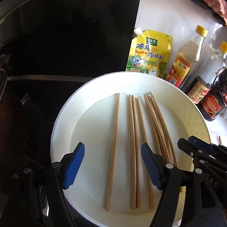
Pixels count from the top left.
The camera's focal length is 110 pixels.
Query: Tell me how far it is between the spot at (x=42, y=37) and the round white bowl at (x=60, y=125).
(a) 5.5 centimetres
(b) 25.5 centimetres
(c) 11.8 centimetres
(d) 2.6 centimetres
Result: b
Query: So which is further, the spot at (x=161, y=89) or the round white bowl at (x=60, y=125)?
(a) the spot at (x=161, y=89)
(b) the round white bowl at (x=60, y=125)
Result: a
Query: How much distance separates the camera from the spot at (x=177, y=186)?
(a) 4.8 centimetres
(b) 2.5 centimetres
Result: a
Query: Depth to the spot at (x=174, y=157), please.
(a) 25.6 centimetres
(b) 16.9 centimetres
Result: b
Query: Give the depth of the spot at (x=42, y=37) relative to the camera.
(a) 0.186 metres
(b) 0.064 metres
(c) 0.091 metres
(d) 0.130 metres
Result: a
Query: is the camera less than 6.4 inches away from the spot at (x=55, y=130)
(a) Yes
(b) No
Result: a
